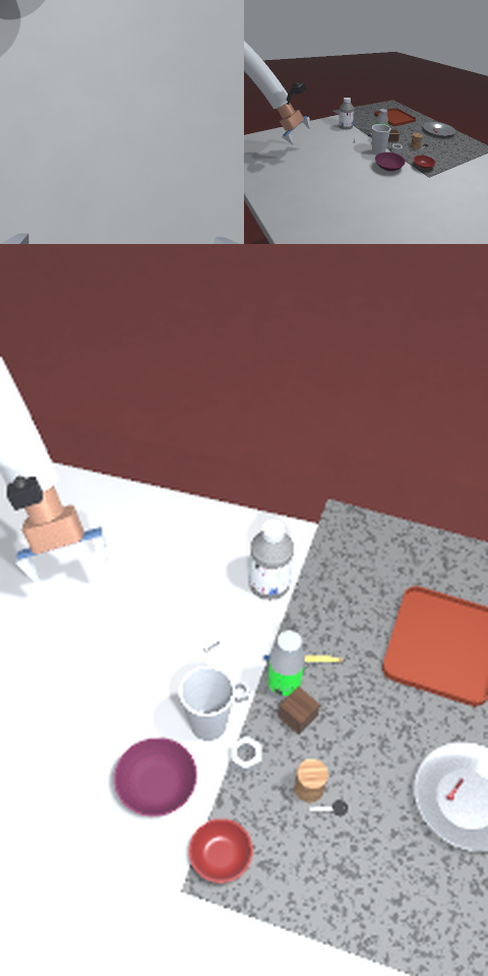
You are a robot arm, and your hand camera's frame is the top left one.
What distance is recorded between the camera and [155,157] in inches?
9.30

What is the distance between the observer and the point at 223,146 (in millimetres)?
232

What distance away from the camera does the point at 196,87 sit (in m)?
0.246

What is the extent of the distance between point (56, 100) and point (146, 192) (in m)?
0.104

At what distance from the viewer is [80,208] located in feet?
0.766

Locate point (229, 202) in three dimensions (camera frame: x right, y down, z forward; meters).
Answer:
(0.073, 0.055, 0.222)

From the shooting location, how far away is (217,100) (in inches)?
9.50

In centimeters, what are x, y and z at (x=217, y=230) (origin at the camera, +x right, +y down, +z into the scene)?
(6.4, 7.3, 21.8)

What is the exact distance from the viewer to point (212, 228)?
0.718ft

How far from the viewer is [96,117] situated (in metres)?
0.251

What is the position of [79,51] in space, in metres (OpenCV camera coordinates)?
(-0.037, -0.061, 0.269)

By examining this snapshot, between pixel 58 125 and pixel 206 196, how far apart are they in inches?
4.88

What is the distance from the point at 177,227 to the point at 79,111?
0.114 m

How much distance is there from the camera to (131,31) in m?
0.267

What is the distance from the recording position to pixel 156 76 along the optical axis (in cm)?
25.3
